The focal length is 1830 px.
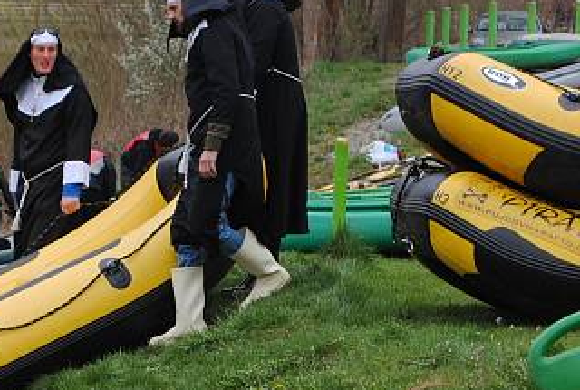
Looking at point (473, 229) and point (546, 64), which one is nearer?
point (473, 229)

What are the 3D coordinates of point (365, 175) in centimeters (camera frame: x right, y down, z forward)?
(76, -20, 1858)

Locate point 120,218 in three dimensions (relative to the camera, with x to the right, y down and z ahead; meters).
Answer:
(-1.15, 0.16, 12.36)

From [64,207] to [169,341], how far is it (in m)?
1.73

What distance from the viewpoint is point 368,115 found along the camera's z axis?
2652cm

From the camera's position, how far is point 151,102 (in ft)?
92.4

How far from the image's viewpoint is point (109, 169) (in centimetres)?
1431

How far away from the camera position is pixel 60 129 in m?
12.8

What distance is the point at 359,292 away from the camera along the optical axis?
11.0 m

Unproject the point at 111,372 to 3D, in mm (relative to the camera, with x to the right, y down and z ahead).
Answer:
(-1038, 1034, 10610)

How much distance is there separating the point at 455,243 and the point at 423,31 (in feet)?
94.5

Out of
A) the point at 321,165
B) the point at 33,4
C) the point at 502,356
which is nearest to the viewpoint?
the point at 502,356

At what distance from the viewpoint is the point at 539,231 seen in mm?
9892

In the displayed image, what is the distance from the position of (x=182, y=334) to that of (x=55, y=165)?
2.30 m

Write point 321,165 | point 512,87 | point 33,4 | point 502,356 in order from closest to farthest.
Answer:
1. point 502,356
2. point 512,87
3. point 321,165
4. point 33,4

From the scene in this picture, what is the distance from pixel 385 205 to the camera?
44.8 ft

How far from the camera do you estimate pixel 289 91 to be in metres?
11.7

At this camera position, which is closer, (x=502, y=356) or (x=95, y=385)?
(x=502, y=356)

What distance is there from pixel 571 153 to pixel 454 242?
79 cm

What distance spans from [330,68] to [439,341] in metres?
22.5

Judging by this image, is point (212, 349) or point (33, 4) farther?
point (33, 4)

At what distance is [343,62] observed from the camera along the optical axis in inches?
1306

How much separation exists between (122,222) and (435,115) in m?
2.88
